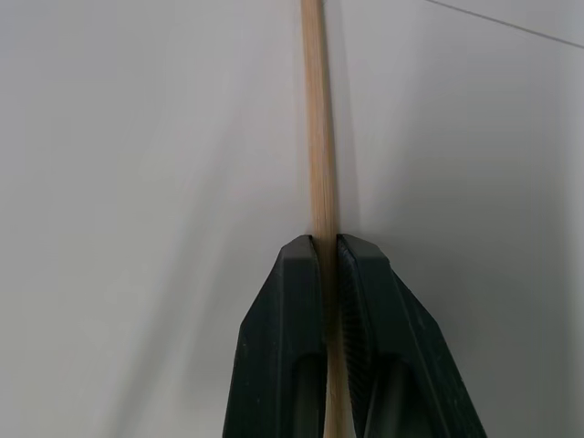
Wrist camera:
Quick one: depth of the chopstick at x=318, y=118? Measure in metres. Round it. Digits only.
0.11
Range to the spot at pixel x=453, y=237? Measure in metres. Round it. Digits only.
0.10
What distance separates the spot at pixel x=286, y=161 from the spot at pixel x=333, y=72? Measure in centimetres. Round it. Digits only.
3
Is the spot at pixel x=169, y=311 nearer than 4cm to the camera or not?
No.
